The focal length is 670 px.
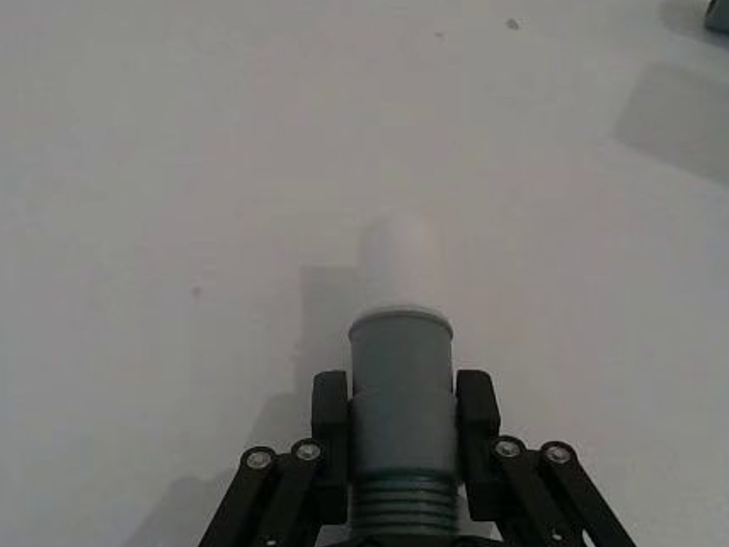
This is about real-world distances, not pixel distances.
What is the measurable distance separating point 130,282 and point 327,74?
0.108m

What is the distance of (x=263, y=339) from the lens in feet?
0.611

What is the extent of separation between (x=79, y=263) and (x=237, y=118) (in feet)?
0.244

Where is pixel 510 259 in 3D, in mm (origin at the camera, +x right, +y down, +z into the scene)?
(44, -4, 204)

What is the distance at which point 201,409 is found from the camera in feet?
0.571

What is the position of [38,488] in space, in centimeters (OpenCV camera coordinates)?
(-7.9, 5.2, 16.0)

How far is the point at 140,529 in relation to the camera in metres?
0.156

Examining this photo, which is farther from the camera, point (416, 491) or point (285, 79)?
point (285, 79)

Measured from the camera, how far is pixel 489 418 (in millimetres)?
147

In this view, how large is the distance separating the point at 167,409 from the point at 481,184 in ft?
0.395

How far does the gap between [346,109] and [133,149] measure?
0.074 m

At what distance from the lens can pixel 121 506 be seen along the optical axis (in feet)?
0.521

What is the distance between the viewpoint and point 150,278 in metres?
0.198

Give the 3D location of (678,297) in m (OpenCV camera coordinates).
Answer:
(0.094, 0.007, 0.197)

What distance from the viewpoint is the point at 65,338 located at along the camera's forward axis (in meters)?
0.185

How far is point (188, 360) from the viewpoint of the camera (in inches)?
7.17

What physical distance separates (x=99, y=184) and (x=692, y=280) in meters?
0.187

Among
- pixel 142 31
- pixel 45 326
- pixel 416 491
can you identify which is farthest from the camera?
pixel 142 31

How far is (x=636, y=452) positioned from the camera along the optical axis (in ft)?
0.548

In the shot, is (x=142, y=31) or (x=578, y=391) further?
(x=142, y=31)

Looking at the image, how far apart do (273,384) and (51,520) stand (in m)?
0.062

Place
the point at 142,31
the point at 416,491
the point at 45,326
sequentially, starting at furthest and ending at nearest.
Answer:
the point at 142,31
the point at 45,326
the point at 416,491
